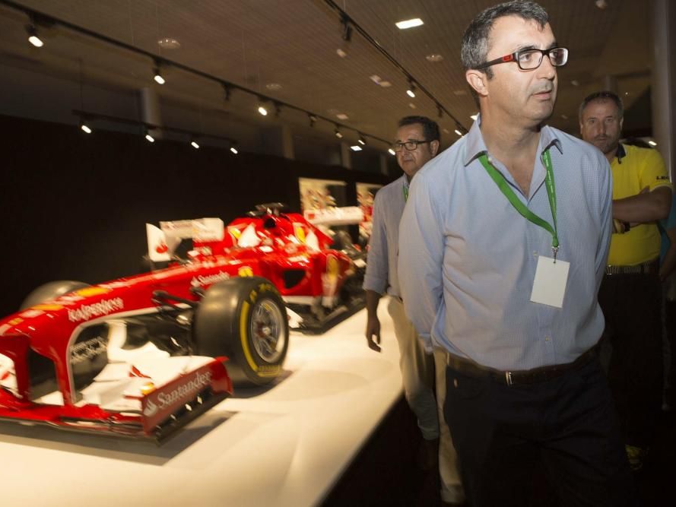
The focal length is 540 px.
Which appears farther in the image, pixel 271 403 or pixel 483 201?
pixel 271 403

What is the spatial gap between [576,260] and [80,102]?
8636 mm

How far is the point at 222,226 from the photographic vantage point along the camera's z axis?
15.6ft

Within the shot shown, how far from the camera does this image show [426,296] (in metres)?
1.55

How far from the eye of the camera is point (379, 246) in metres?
2.82

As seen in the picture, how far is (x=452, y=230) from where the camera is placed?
1430 mm

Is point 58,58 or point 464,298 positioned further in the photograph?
point 58,58

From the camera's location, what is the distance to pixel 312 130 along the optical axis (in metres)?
15.5

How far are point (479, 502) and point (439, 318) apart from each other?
504mm

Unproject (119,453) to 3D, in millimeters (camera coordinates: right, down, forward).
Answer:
(-937, 855, 2301)

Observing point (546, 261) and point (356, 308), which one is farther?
point (356, 308)

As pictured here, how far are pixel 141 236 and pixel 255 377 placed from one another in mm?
5669

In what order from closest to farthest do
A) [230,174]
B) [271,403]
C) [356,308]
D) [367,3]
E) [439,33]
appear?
[271,403] < [356,308] < [367,3] < [439,33] < [230,174]

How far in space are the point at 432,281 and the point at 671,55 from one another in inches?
274

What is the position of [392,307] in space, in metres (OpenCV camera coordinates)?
(0.28, 0.28, 2.79)

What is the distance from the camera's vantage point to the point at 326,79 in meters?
9.59

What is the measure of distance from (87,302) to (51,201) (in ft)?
14.7

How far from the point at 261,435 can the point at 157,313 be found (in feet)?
3.61

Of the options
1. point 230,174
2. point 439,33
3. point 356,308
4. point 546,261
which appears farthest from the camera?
point 230,174

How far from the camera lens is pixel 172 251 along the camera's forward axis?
418 cm

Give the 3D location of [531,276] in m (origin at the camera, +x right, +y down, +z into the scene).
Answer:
(0.49, 0.06, 1.38)

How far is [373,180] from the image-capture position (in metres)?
19.3

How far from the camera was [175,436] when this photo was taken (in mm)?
2428
